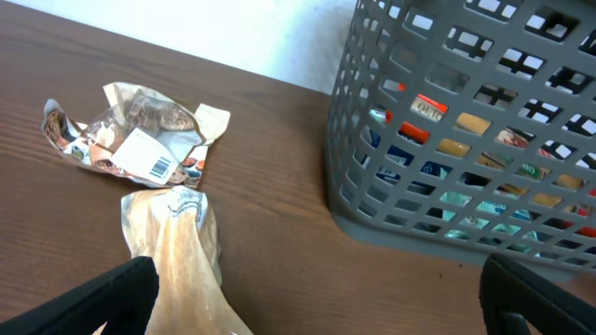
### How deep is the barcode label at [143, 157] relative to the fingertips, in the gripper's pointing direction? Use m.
0.177 m

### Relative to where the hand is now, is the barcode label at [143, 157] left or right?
left

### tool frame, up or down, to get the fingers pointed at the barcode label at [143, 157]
down

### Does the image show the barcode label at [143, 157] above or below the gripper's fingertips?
above

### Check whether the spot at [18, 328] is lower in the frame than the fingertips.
yes

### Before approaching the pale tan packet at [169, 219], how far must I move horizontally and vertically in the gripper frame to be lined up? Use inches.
left by 3.7 in and down by 2.2 in

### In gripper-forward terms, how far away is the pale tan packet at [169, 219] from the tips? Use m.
0.106 m

